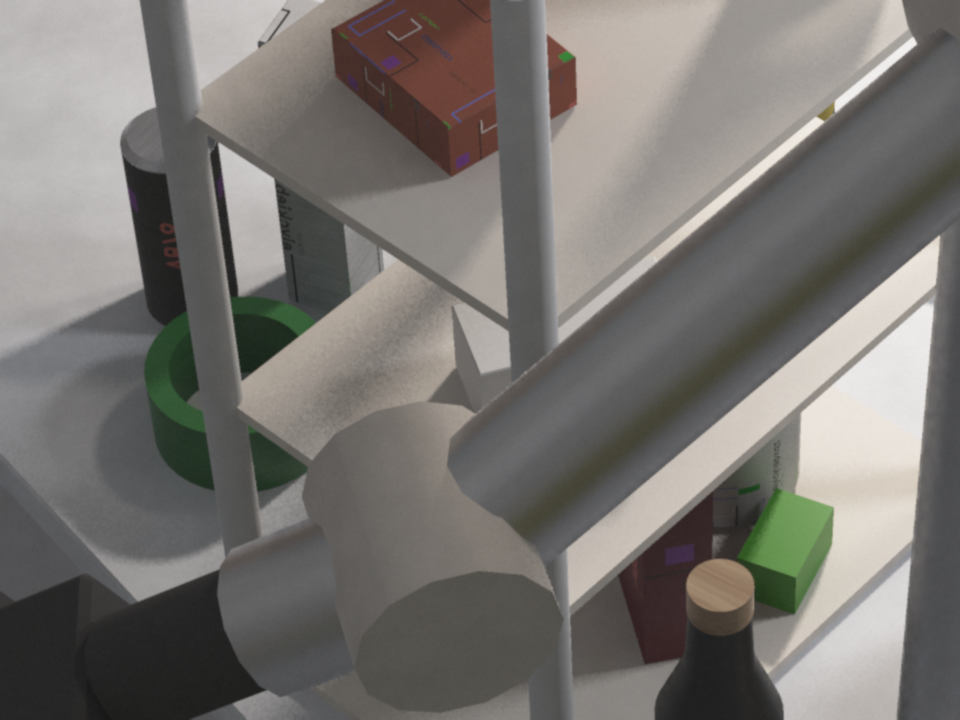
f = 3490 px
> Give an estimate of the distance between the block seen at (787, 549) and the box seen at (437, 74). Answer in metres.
0.42
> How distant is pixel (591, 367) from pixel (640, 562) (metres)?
0.58
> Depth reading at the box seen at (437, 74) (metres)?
1.50
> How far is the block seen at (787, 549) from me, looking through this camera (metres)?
1.81
